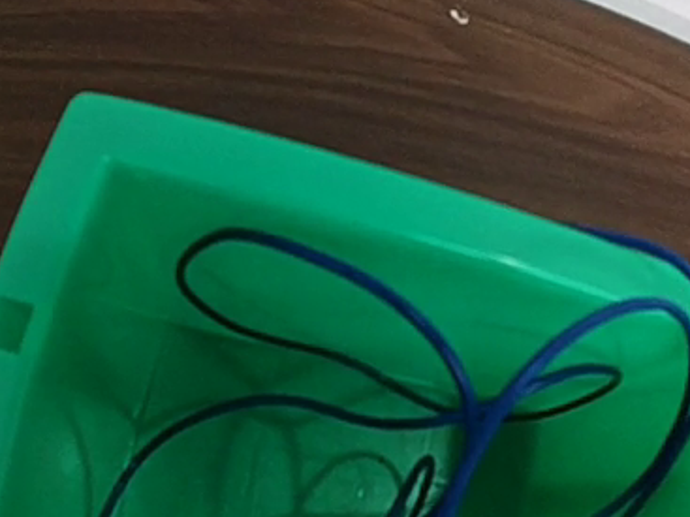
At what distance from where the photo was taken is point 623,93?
20.9 centimetres

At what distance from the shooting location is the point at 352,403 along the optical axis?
150 mm

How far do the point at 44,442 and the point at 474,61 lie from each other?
0.568 ft

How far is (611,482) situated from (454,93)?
5.10 inches

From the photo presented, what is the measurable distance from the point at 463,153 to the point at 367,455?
0.094 metres

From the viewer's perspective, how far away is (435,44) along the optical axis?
201mm

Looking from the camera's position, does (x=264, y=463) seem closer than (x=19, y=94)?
Yes

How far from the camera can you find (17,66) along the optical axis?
0.175m

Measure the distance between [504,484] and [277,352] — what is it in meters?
0.066

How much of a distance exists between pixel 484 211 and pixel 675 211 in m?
0.141

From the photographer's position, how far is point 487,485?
0.149 metres

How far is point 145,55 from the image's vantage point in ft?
0.599

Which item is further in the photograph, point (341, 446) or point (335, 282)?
point (341, 446)

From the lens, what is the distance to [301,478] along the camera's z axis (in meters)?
0.142

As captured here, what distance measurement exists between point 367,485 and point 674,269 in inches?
3.48

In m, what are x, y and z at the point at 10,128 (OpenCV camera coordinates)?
(-0.098, -0.040, 0.167)

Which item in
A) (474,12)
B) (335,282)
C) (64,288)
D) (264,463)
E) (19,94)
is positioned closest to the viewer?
(64,288)

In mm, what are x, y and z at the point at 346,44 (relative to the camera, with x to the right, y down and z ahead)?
(0, -68, 195)

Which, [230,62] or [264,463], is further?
[230,62]

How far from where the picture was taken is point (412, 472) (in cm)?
14.4

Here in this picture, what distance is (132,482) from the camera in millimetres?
135

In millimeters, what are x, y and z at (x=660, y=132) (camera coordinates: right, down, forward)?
(112, -48, 207)

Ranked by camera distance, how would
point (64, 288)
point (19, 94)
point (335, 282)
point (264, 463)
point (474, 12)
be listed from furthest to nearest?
point (474, 12) → point (19, 94) → point (264, 463) → point (335, 282) → point (64, 288)
